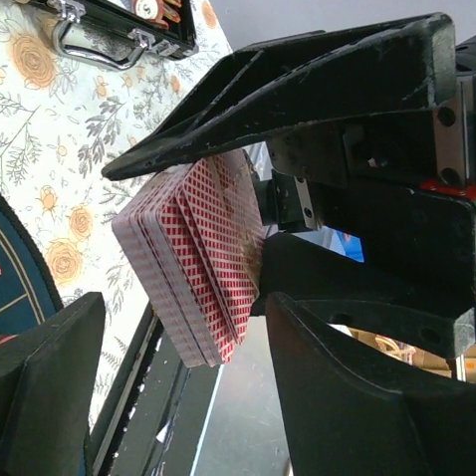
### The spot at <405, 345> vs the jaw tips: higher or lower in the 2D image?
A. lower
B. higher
A.

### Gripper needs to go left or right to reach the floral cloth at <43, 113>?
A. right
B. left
B.

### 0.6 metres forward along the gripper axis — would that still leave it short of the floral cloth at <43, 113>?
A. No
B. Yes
A.

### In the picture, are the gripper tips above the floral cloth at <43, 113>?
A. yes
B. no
B.

